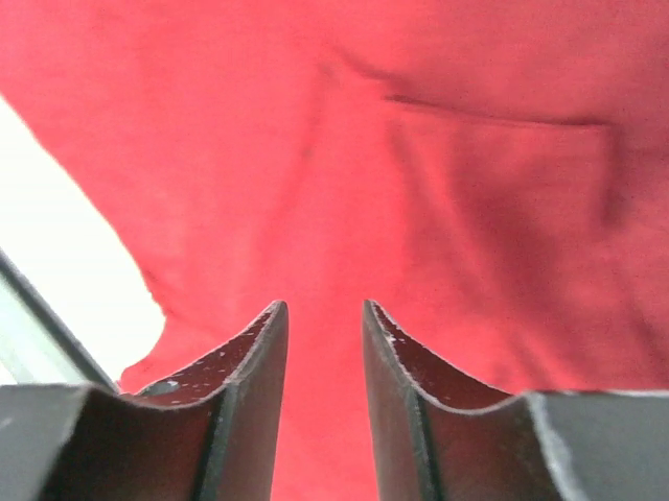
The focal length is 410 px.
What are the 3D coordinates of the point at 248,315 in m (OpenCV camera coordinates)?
(-0.061, 0.044, 0.291)

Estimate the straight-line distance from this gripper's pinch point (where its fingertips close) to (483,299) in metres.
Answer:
0.10

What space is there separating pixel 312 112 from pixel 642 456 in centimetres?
22.1

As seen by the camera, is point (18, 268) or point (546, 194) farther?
point (18, 268)

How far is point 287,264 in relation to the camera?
265 millimetres

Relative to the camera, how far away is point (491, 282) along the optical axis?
0.21 metres

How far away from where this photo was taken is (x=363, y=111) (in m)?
0.21

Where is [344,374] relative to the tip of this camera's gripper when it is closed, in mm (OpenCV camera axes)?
(10, 60, 123)

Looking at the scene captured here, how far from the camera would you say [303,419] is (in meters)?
0.30

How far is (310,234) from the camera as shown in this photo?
25.1 cm

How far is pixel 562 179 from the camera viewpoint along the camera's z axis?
18.3 cm

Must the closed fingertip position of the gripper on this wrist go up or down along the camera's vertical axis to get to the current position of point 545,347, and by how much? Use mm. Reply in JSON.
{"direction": "down", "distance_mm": 27}

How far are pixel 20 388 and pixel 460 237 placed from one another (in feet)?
0.66

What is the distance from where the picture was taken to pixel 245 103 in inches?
9.69

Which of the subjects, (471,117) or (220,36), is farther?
(220,36)

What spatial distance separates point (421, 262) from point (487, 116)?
0.08 meters

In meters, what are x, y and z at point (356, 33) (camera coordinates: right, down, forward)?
(0.011, -0.110, 0.203)

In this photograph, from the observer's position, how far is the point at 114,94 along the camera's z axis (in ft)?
0.95

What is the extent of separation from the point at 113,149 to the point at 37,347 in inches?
10.37

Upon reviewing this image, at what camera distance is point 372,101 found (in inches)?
8.16

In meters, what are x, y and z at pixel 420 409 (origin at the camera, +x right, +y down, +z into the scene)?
(0.013, 0.023, 0.060)

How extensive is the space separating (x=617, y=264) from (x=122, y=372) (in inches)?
15.57

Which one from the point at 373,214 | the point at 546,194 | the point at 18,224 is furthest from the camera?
the point at 18,224

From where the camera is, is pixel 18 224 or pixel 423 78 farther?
pixel 18 224

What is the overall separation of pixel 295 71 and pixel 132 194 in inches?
6.57

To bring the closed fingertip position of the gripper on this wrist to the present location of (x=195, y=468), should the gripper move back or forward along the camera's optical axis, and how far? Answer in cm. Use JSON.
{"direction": "back", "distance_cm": 9.3}

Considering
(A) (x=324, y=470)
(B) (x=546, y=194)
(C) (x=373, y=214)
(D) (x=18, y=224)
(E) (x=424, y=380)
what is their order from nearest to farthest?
(E) (x=424, y=380) → (B) (x=546, y=194) → (C) (x=373, y=214) → (A) (x=324, y=470) → (D) (x=18, y=224)
